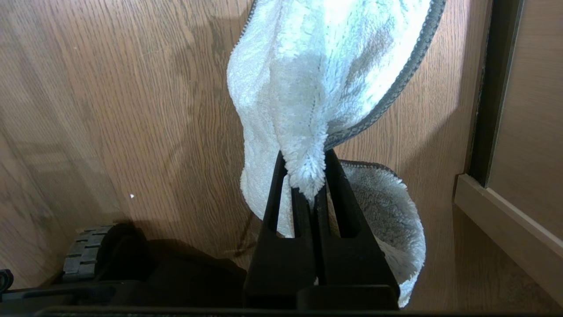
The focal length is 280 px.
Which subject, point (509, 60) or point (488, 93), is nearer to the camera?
point (509, 60)

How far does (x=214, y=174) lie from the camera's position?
49.0cm

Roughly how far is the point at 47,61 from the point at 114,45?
0.107 meters

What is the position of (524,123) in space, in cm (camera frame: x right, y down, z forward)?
(31.3, -4.1, 35.5)

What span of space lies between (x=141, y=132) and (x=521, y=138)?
55.0 centimetres

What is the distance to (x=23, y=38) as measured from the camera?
15.91 inches

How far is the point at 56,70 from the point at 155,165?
0.200 m

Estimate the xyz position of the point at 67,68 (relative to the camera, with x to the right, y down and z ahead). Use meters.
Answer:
(-0.319, -0.130, 0.420)

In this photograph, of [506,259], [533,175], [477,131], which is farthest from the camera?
[506,259]

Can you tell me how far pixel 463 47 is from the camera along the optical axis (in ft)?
1.359

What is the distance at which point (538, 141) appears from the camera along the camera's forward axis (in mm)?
336

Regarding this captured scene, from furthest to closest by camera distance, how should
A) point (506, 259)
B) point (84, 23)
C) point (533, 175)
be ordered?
point (506, 259)
point (84, 23)
point (533, 175)

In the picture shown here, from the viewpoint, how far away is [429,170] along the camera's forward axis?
0.491 m

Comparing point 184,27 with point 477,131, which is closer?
point 184,27

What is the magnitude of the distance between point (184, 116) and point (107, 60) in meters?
0.133

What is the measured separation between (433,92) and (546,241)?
9.58 inches

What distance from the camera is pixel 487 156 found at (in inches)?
17.00

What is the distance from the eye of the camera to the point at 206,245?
0.549 m

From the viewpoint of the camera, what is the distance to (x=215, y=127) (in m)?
0.458

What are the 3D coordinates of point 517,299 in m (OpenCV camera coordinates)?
(0.524, 0.318, 0.607)

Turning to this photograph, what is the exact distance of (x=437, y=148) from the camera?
47.5cm

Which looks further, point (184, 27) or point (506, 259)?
point (506, 259)
